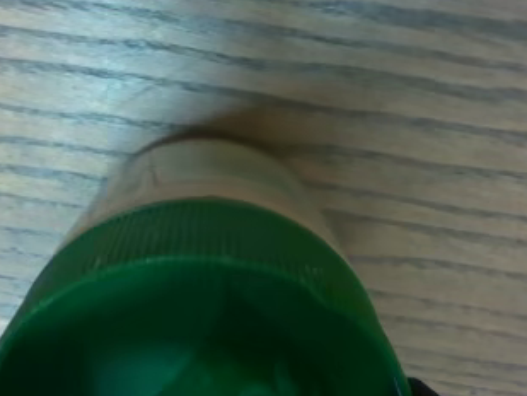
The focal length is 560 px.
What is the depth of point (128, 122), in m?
0.149
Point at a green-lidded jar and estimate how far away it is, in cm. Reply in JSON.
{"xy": [195, 388], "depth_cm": 7.5}
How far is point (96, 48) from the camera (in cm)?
14.3
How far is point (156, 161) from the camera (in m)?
0.141
